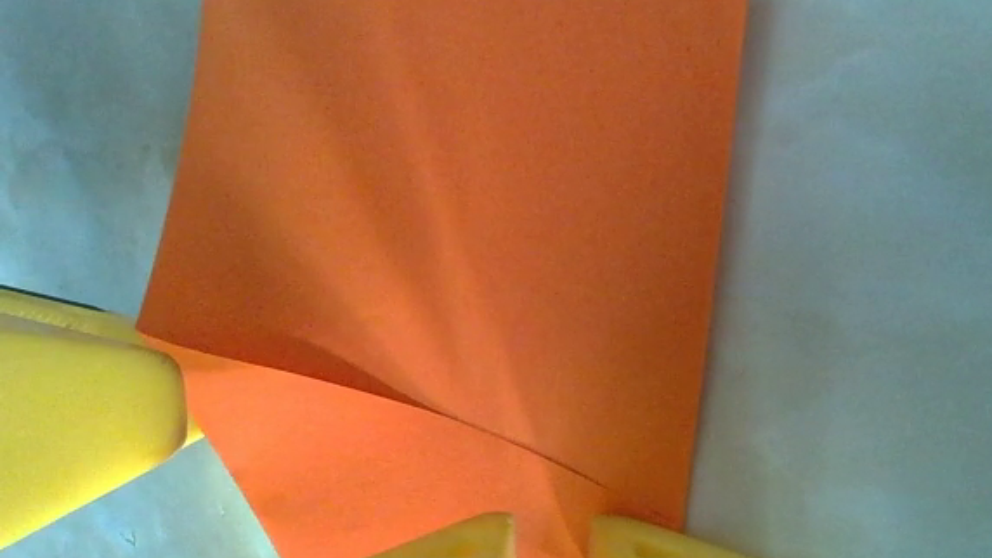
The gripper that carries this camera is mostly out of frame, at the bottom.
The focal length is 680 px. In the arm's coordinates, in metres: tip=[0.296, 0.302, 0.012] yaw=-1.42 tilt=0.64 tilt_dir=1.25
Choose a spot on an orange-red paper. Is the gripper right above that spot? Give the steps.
Orange-red paper: at (448, 194)
Spot straight below the gripper: (569, 538)
Gap right in the image ≈ -0.020 m
Gap up in the image ≈ 0.048 m
Image right, in the arm's axes = (cos(yaw), sin(yaw)) = (cos(-1.42), sin(-1.42)) = (0.150, -0.989)
Image up, in the arm's axes = (-sin(yaw), cos(yaw)) = (0.989, 0.150)
Move = gap right * image right + gap up * image up = -0.020 * (0.150, -0.989) + 0.048 * (0.989, 0.150) = (0.044, 0.027) m
Goal = tip + move = (0.296, 0.302) + (0.044, 0.027) = (0.340, 0.329) m
Length of the move = sqrt(0.044^2 + 0.027^2) = 0.052 m
Lined up (within 0.02 m)? 0.052 >= 0.02, so no
